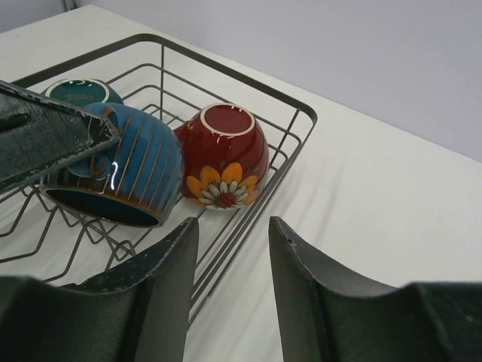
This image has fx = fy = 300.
Of two statements, 'the rack at (168, 93) is left of the centre' and 'the rack at (168, 93) is right of the centre', which is false, the second or the first? the second
If this photo were converted to a disparity image with closer points shown lighter, which would be lighter, the red cup at (223, 139) or the blue cup at (128, 184)? the blue cup
If your gaze crosses the photo side to side and lands on the blue cup at (128, 184) later than the red cup at (223, 139), which edge is it heading toward, right or left? left
If you trim the photo inward from its left edge, which gets cut off first, the blue cup at (128, 184) or the red cup at (223, 139)? the blue cup
